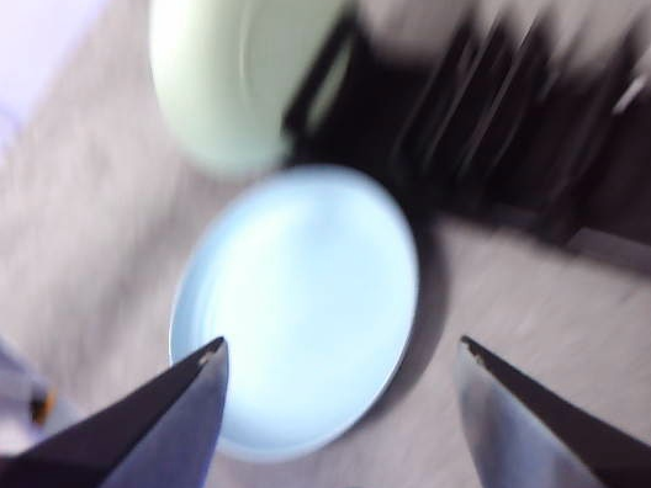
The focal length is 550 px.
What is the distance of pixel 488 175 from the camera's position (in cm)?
33.2

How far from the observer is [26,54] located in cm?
77.6

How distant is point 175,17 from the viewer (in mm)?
300

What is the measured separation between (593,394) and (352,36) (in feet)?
0.93

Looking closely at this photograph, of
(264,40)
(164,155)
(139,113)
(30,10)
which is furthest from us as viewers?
(30,10)

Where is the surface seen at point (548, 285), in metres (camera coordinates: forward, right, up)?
(0.317, 0.128, -0.024)

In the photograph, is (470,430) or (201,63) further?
(201,63)

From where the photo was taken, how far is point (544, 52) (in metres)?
0.32

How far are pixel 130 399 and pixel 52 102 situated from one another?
74.8 cm

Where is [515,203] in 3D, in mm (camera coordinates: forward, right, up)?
(332, 115, 24)

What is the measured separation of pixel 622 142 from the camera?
320 millimetres

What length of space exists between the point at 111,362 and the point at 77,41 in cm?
51.0

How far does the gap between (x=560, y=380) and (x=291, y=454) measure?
6.29 inches

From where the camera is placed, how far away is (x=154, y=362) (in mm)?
459

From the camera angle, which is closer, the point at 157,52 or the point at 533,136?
the point at 157,52

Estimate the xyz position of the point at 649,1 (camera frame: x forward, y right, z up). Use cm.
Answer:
(35.3, 20.9, 15.7)

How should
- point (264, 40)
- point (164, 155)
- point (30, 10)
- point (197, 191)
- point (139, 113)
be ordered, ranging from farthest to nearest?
point (30, 10)
point (139, 113)
point (164, 155)
point (197, 191)
point (264, 40)

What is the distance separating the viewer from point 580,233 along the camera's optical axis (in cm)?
30.4

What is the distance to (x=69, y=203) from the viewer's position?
0.62 meters

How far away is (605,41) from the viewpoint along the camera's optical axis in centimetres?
35.8

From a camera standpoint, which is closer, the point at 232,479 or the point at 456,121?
the point at 456,121

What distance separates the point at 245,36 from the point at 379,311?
189mm

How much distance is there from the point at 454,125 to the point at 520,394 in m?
0.23
